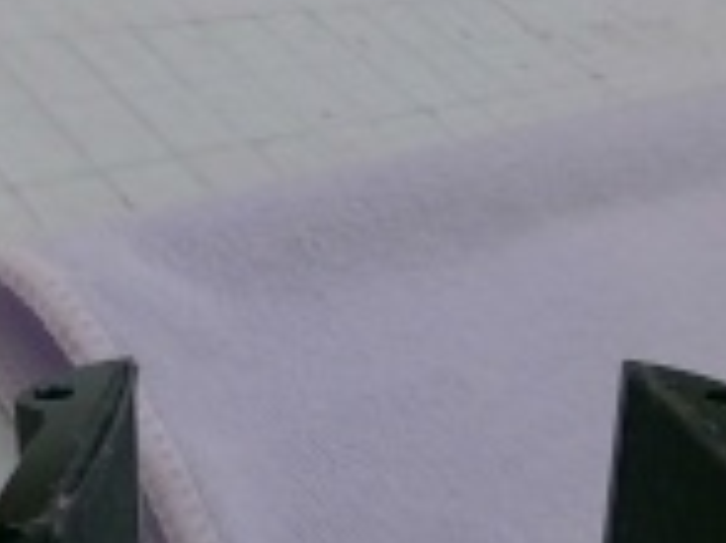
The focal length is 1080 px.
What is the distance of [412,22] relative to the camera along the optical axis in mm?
323

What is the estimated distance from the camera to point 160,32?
26.6cm

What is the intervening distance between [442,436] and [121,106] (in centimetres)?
10.5

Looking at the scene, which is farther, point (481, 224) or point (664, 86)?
point (664, 86)

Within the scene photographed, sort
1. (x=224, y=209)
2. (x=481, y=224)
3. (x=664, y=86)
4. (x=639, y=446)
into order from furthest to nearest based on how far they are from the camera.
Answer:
(x=664, y=86)
(x=481, y=224)
(x=224, y=209)
(x=639, y=446)

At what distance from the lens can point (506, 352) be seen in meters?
0.205

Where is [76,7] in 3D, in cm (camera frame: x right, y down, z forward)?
(-6.9, -6.3, 26.1)

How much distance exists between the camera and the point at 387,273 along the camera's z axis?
0.205 meters

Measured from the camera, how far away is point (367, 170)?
22.5 centimetres

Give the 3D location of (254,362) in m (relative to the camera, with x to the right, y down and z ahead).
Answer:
(-0.018, 0.015, 0.176)

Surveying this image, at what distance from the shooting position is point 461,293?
212 mm

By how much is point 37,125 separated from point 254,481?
0.098 m

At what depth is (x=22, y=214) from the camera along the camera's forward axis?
195 mm

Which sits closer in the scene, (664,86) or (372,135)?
(372,135)

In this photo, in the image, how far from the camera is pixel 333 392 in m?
0.180

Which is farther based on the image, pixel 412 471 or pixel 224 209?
pixel 224 209

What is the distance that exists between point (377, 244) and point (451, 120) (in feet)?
0.272

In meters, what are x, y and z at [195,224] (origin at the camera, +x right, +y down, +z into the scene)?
(-0.030, -0.008, 0.189)

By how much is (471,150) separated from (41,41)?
0.100 meters

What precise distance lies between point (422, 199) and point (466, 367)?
0.043 m

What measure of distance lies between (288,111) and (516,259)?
0.068m

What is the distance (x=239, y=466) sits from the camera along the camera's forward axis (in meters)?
0.160

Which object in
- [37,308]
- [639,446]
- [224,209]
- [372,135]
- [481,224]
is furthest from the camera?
[372,135]
